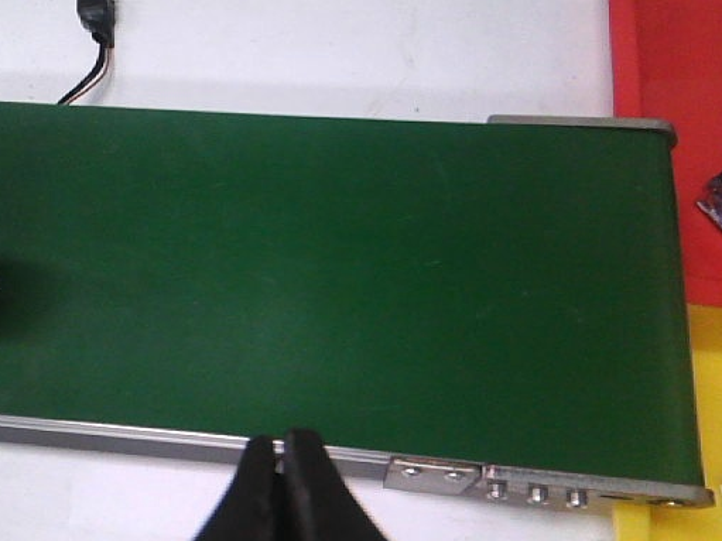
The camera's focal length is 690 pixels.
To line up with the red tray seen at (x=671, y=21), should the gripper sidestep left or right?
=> Right
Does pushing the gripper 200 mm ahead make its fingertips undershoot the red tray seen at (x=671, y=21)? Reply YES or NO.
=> YES
